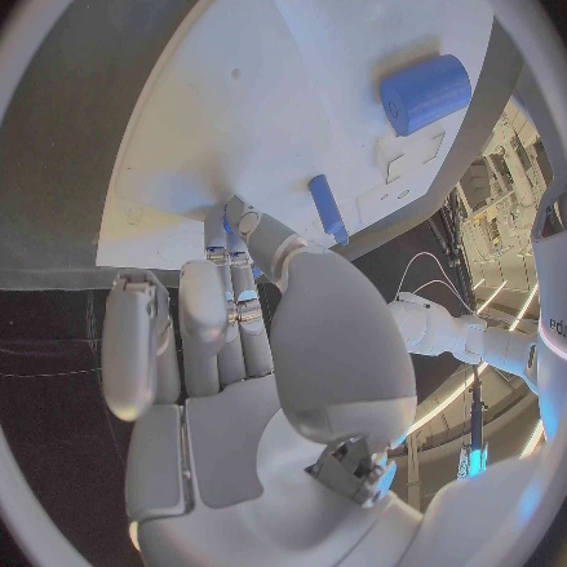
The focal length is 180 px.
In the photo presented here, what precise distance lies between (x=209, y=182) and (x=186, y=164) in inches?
0.93

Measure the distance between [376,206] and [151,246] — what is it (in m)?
0.311

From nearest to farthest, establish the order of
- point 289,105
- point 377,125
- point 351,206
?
point 289,105 < point 377,125 < point 351,206

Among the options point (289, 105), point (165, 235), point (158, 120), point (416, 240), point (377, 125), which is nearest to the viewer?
point (158, 120)

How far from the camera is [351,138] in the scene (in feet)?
0.382

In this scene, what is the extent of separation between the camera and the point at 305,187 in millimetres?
161

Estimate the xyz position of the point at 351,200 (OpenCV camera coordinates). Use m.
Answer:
(0.090, -0.086, 0.209)

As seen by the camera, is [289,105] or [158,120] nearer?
[158,120]

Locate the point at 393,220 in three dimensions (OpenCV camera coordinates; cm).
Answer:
(28.4, -12.7, 39.0)

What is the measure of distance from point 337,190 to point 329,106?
98 millimetres

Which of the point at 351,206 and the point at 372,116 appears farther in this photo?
the point at 351,206

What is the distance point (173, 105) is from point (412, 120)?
0.438 feet

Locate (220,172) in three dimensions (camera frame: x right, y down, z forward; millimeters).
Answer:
(-45, -63, 109)

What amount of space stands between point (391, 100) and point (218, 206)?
147 mm

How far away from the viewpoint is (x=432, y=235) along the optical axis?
594 millimetres

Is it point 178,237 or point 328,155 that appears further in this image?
point 178,237

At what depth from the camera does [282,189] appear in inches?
5.94

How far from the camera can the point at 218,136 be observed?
3.31 inches

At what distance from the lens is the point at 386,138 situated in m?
0.119

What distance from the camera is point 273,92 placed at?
0.071 meters

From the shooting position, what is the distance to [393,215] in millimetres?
347

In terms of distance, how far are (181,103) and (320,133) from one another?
92 mm

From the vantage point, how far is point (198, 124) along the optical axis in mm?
72
